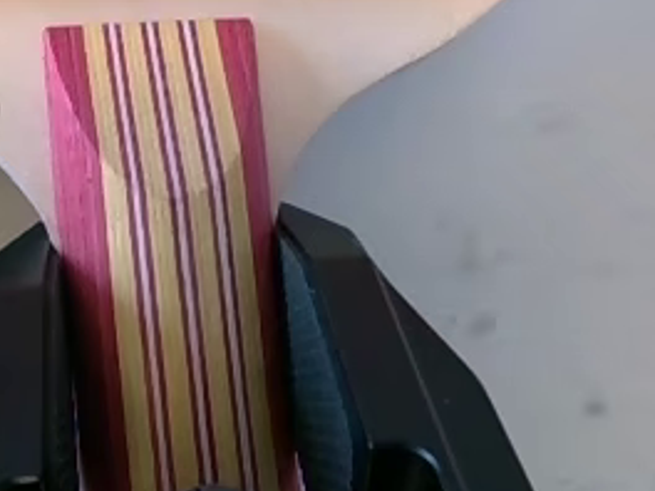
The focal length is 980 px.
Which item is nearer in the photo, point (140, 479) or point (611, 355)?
point (140, 479)

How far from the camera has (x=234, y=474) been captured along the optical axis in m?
0.12

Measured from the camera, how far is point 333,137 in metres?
0.20

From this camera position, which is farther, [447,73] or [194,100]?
[447,73]

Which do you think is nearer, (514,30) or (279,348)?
(279,348)

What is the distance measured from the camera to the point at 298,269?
0.11 m

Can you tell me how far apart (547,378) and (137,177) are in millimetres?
115

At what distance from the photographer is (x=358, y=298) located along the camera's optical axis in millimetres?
108

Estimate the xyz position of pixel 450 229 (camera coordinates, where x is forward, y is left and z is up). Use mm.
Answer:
(201, -24, 3)

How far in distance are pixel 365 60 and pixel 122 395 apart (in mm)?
52

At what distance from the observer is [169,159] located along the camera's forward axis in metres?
0.11

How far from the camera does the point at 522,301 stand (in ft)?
0.67

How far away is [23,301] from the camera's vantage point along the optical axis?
103mm

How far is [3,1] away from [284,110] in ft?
0.12

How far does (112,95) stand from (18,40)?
14 millimetres

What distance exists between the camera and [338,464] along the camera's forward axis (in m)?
0.10

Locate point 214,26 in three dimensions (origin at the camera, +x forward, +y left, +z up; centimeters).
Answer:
(11.8, 1.4, 2.7)

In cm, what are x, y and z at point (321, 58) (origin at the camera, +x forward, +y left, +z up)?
(12.6, 0.1, 2.4)

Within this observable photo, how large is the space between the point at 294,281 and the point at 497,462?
0.04 meters

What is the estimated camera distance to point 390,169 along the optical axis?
20.0 centimetres

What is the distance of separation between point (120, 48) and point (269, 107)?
0.02 meters
